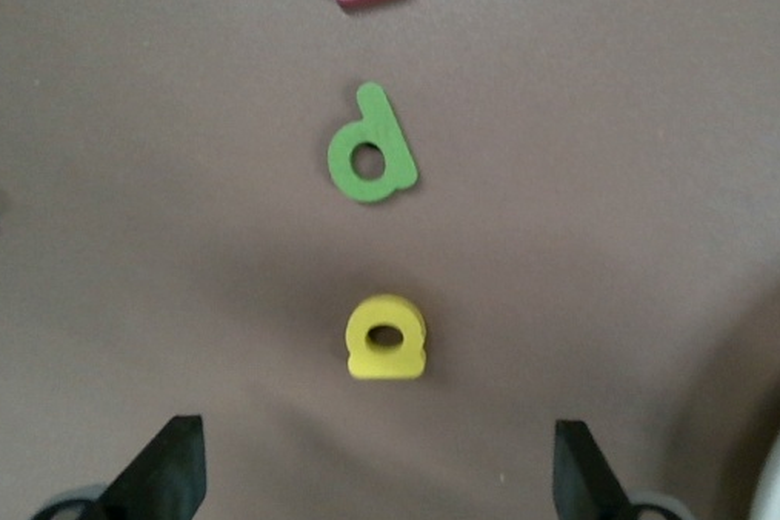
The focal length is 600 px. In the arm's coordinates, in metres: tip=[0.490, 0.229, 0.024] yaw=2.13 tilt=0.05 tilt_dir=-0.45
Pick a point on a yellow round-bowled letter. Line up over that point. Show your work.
Yellow round-bowled letter: at (385, 339)
Going straight down, the gripper lands at: (394, 386)
Offset right in the image ≈ -0.003 m
Offset up in the image ≈ 0.016 m
Image right, in the arm's axes = (cos(yaw), sin(yaw)) = (cos(2.13), sin(2.13)) = (-0.531, 0.848)
Image up, in the arm's axes = (-sin(yaw), cos(yaw)) = (-0.848, -0.531)
Move = offset right × image right + offset up × image up = -0.003 × (-0.531, 0.848) + 0.016 × (-0.848, -0.531) = (-0.012, -0.011) m
Target = tip + move = (0.490, 0.229) + (-0.012, -0.011) = (0.478, 0.218) m
Distance to move = √((-0.012)² + (-0.011)²) = 0.016 m
Lined up before the move (within 0.02 m)? 0.016 < 0.02, so yes
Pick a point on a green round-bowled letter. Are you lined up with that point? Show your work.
Green round-bowled letter: at (373, 148)
Going straight down, the gripper lands at: (394, 386)
Offset right in the image ≈ -0.005 m
Offset up in the image ≈ 0.077 m
Image right, in the arm's axes = (cos(yaw), sin(yaw)) = (cos(2.13), sin(2.13)) = (-0.531, 0.848)
Image up, in the arm's axes = (-sin(yaw), cos(yaw)) = (-0.848, -0.531)
Move = offset right × image right + offset up × image up = -0.005 × (-0.531, 0.848) + 0.077 × (-0.848, -0.531) = (-0.063, -0.045) m
Target = tip + move = (0.490, 0.229) + (-0.063, -0.045) = (0.427, 0.184) m
Distance to move = √((-0.063)² + (-0.045)²) = 0.077 m
Lined up (within 0.02 m)? 0.077 ≥ 0.02, so no
